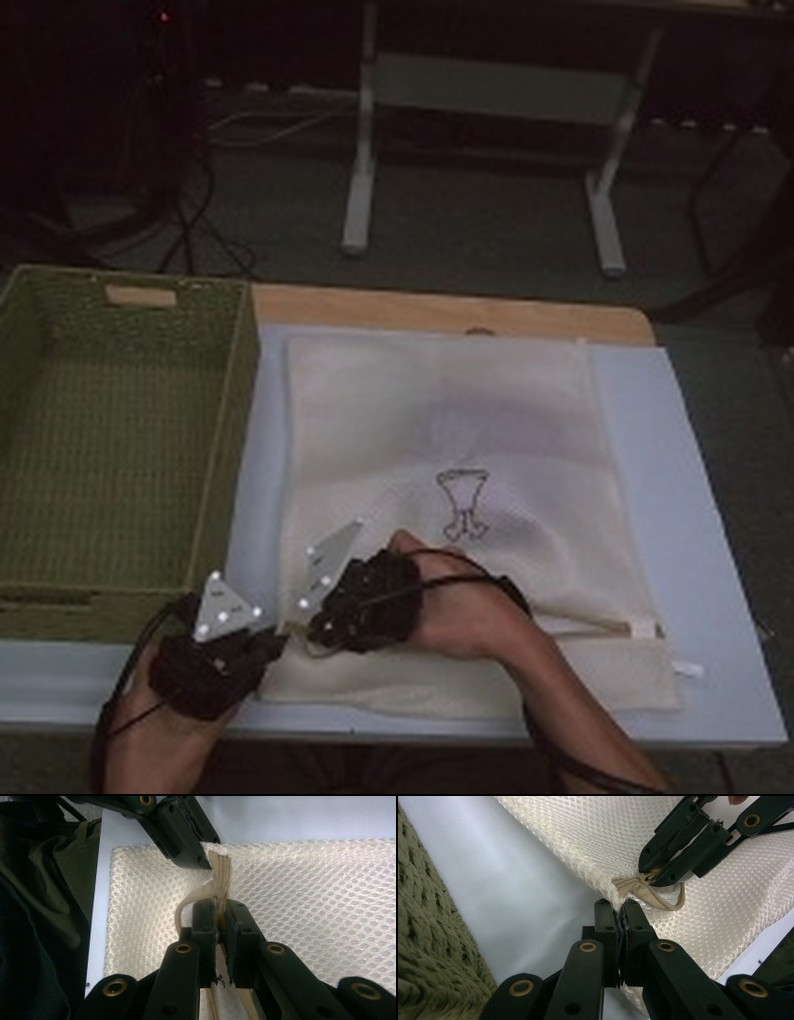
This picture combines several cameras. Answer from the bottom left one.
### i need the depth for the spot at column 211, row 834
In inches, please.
4.4 in

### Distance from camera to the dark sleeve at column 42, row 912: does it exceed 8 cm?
yes

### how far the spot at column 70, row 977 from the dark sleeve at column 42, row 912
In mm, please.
64 mm

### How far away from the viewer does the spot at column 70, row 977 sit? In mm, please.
184 mm

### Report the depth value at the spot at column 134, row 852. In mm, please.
137 mm

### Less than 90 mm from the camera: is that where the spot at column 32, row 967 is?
no

